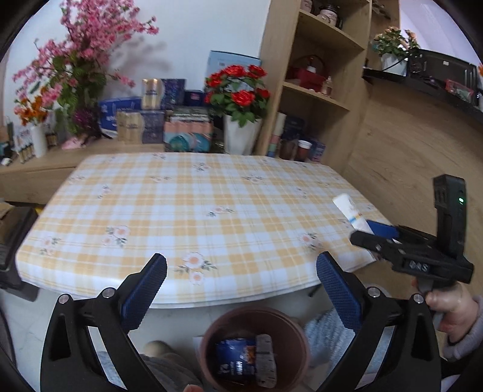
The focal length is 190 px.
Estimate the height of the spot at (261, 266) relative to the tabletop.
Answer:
approximately 0.0 cm
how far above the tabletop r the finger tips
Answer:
approximately 19.0 cm
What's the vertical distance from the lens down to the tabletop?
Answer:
approximately 29.2 cm
